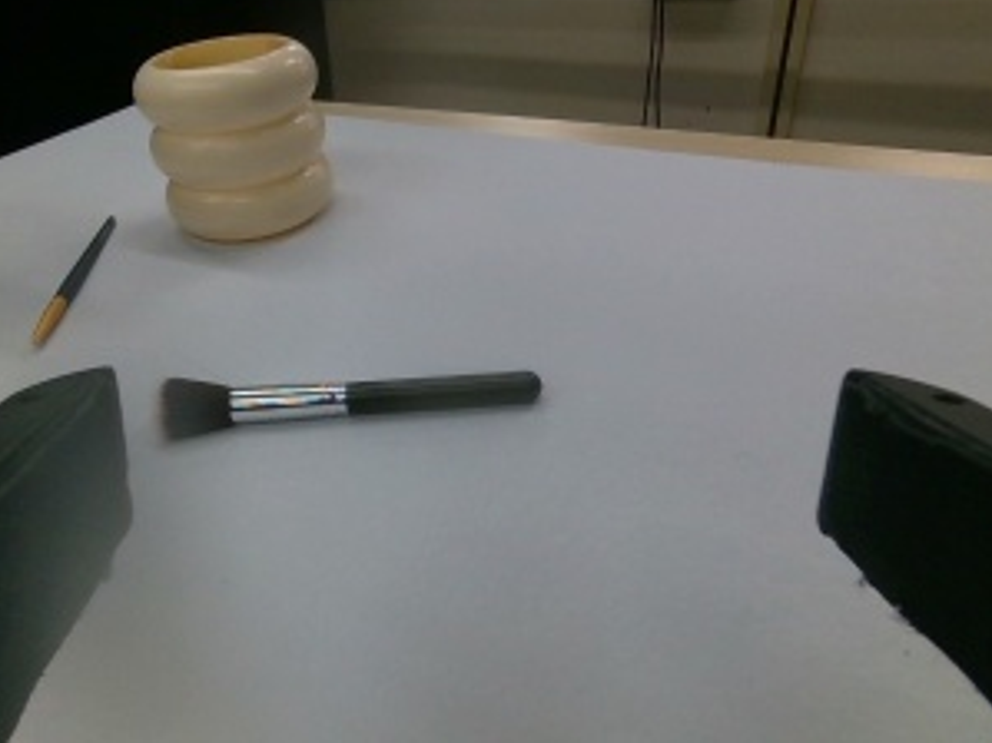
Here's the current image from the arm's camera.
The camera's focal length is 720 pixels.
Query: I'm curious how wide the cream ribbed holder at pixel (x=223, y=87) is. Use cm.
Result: 9.6 cm
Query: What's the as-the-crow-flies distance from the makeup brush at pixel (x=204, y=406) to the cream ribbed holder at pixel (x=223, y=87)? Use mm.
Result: 179 mm
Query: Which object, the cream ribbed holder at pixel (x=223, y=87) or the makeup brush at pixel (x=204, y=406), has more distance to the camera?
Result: the cream ribbed holder
